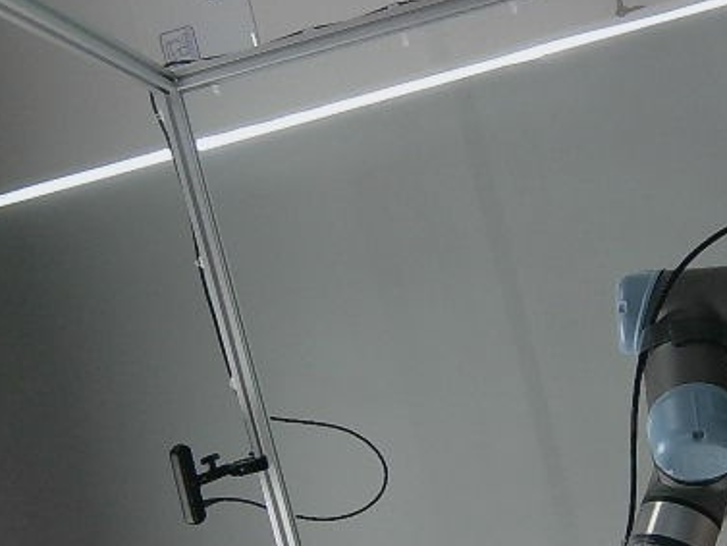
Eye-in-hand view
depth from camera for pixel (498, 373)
250.9 centimetres.
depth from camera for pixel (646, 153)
244.7 centimetres.
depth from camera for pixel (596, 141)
247.6 centimetres.
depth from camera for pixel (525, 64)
252.2 centimetres.
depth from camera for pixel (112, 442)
270.6 centimetres.
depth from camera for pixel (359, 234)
261.6 centimetres.
